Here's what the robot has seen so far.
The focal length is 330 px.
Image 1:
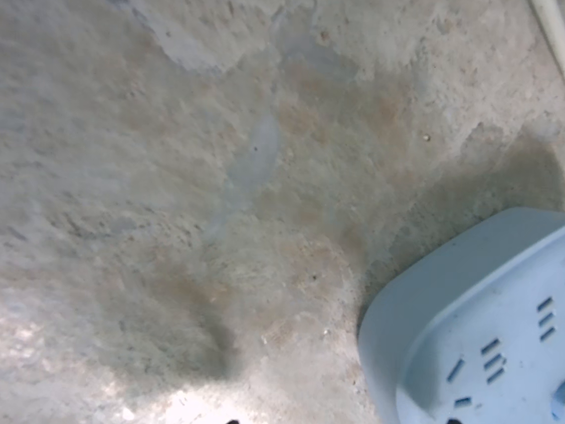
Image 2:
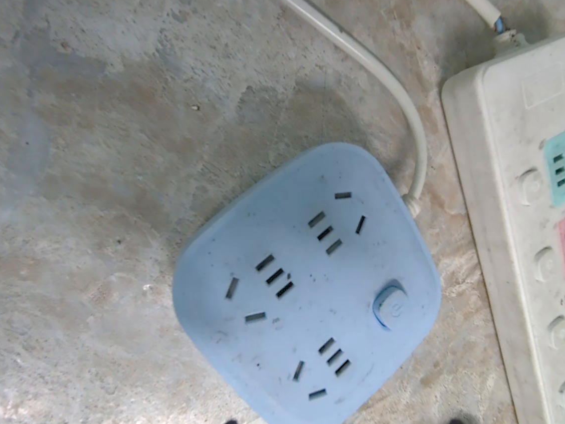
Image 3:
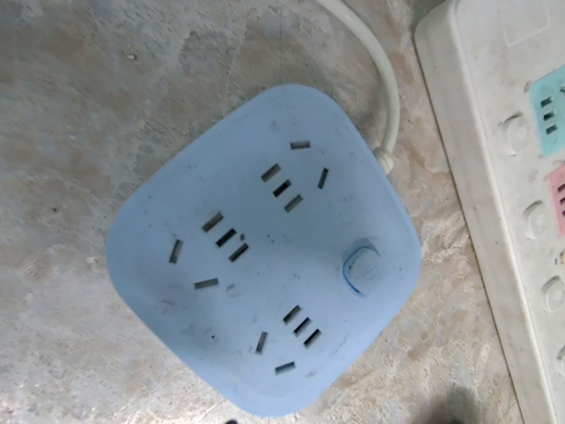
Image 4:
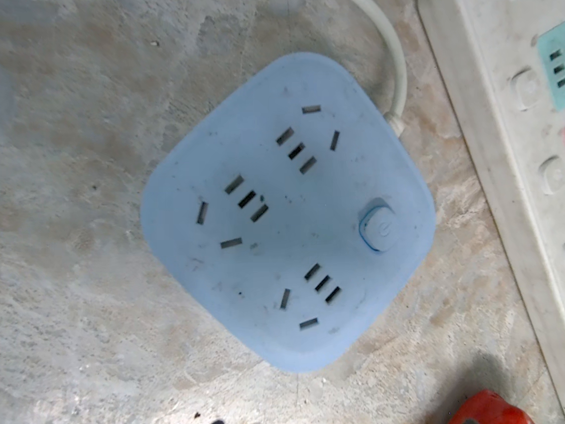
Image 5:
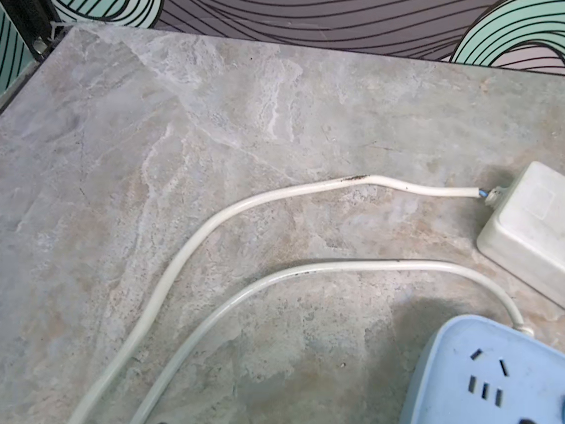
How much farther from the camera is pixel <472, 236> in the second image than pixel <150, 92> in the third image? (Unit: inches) 1.7 inches.
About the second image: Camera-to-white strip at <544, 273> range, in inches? About 6.3 inches.
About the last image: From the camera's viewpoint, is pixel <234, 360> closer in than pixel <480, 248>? Yep.
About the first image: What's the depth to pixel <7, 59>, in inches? About 3.2 inches.
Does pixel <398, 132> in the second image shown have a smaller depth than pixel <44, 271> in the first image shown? Nope.
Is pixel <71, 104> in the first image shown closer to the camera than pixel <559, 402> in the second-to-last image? Yep.
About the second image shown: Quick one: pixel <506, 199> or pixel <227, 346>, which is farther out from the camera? Pixel <506, 199>.
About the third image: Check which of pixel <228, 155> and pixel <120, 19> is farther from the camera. Pixel <120, 19>.
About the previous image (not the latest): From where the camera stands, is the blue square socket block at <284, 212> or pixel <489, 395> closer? The blue square socket block at <284, 212>.
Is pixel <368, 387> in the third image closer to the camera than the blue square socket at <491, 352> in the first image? Nope.
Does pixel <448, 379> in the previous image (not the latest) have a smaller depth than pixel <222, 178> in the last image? Yep.
